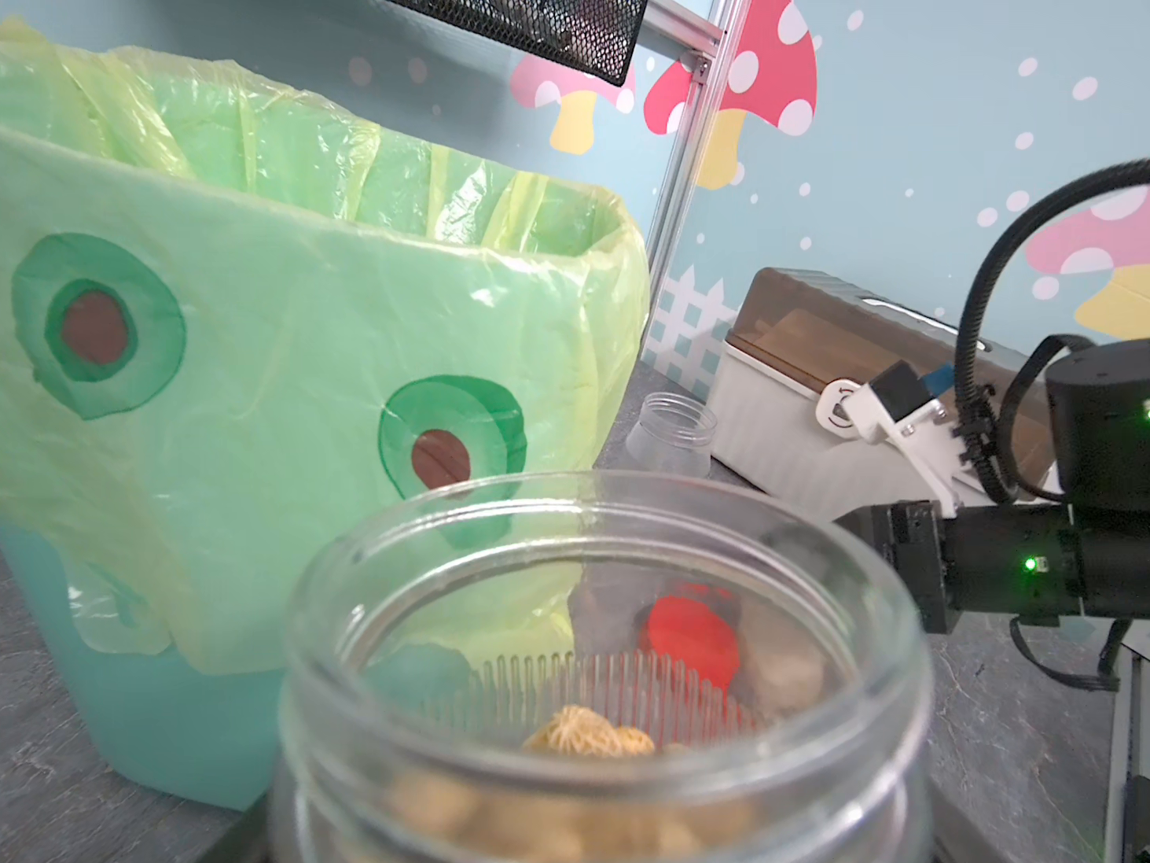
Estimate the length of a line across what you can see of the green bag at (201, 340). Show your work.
Physical size: about 24.3 cm
Endpoints: (138, 652), (256, 75)
Apparent size = sqrt((256 - 138)^2 + (652 - 75)^2) = 589 px
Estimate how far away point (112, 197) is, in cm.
10.0
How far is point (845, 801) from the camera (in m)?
0.071
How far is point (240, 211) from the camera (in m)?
0.103
